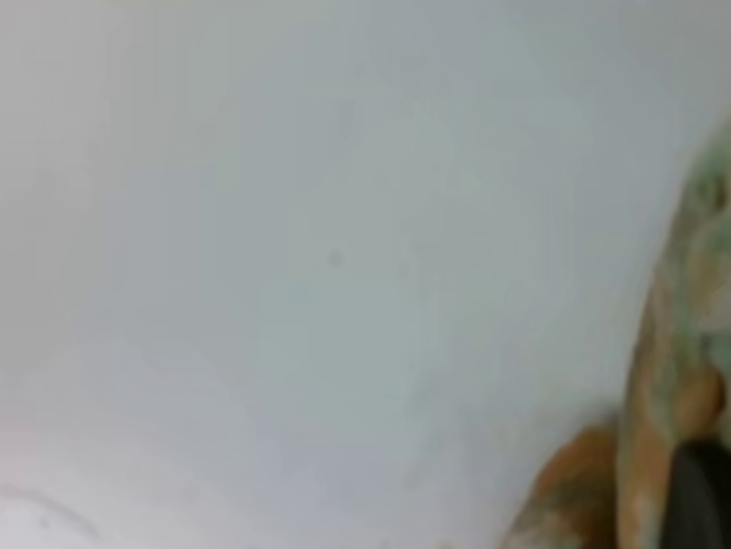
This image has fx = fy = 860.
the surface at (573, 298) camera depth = 6 in
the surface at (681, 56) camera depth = 6 in
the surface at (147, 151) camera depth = 8 in
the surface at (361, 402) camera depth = 7 in
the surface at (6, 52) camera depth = 8 in
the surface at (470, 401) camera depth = 7 in
